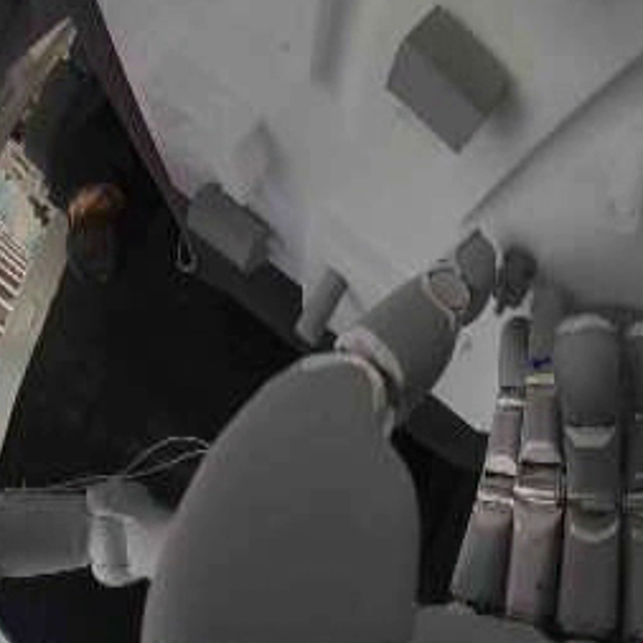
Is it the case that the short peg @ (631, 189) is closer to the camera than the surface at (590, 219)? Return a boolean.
True

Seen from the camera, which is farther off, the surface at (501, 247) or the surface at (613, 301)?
The surface at (501, 247).

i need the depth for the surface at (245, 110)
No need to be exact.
About 16 cm.

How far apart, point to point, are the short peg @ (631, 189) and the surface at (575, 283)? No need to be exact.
About 5 cm.

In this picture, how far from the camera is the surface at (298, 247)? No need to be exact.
About 26 cm.

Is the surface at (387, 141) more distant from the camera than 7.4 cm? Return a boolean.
True

